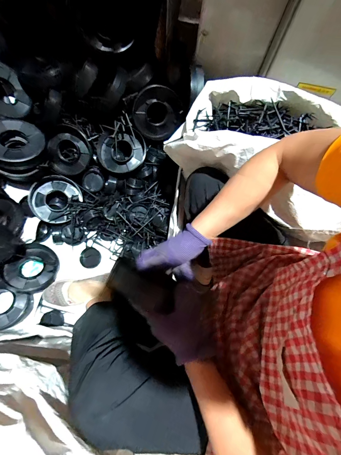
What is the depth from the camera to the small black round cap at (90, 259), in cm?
74.1
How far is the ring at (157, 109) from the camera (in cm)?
70.7
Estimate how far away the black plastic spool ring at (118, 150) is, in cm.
74.2
